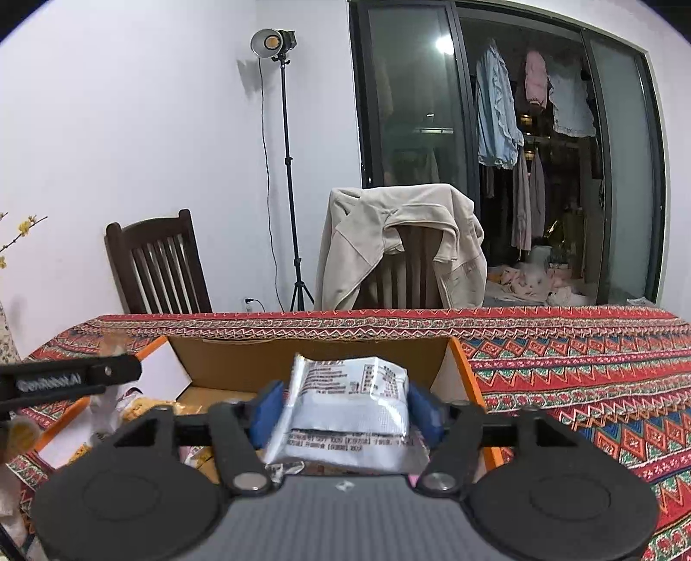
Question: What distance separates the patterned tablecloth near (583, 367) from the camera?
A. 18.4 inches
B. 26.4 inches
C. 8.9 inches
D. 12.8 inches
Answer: D.

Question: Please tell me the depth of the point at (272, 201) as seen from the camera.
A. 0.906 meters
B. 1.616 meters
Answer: B.

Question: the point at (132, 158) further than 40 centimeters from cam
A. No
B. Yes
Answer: B.

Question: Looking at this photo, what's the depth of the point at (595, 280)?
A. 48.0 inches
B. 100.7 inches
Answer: B.

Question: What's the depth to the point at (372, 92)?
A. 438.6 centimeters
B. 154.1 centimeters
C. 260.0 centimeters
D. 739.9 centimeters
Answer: B.

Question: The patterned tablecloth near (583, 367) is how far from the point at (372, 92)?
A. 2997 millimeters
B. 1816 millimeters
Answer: B.

